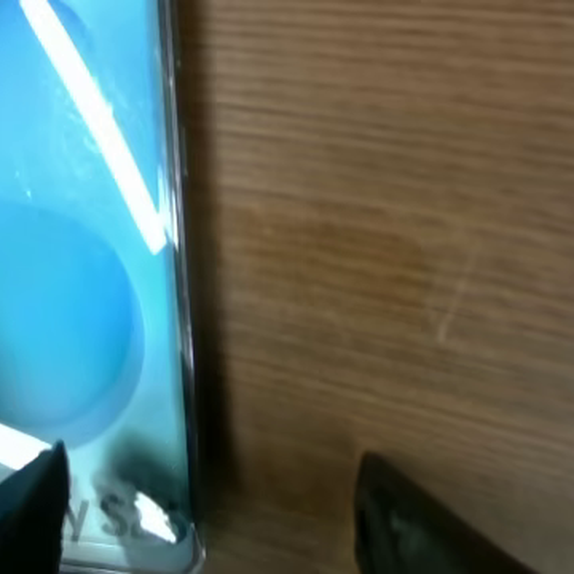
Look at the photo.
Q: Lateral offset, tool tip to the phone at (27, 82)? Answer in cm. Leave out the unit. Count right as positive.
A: -3.8
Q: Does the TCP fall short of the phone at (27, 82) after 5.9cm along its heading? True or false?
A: false
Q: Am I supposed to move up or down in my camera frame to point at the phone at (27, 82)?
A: up
